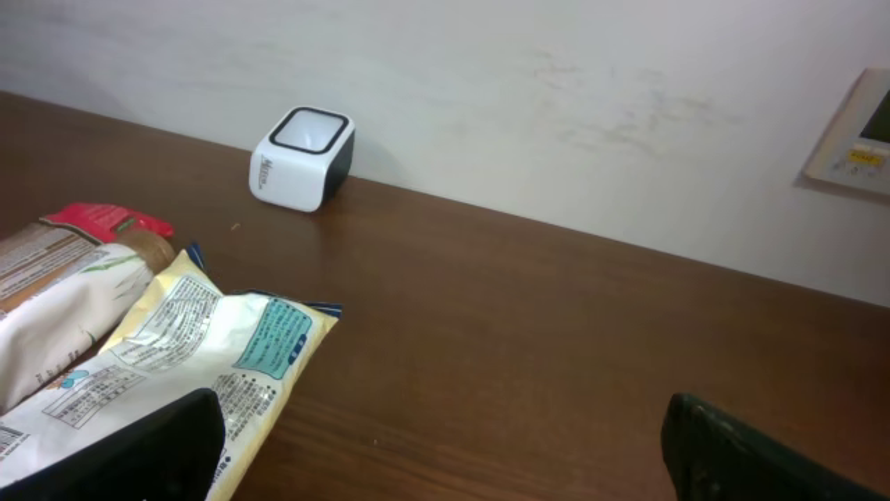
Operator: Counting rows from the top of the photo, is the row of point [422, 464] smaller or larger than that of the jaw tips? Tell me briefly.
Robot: The row number is larger for point [422, 464].
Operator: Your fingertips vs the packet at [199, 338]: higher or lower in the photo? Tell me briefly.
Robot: In the photo, the fingertips appear lower than the packet at [199, 338].
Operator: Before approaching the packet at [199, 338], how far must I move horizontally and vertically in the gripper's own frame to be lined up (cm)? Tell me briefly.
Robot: Shift 15.5 centimeters to the left and 10.0 centimeters down.
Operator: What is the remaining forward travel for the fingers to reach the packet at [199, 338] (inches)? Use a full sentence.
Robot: Moving straight along its axis, the tool tip reaches the level of the packet at [199, 338] after 6.5 inches.
